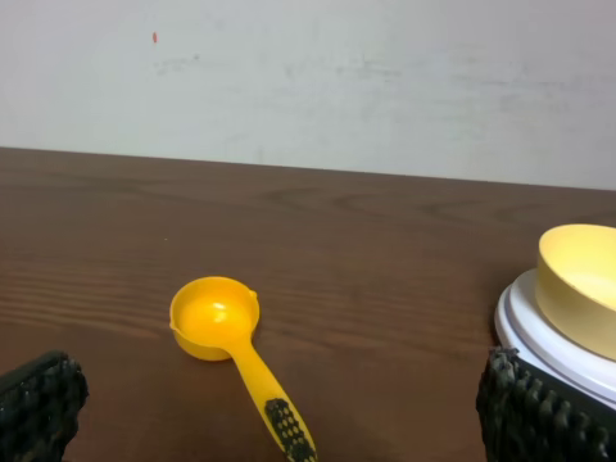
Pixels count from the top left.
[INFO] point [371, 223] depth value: 47 cm
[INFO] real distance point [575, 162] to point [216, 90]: 52 cm
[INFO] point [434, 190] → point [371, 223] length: 14 cm
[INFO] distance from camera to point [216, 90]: 56 cm
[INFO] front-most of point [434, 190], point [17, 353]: point [17, 353]
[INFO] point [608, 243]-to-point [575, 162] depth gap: 28 cm
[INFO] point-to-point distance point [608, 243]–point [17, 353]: 45 cm
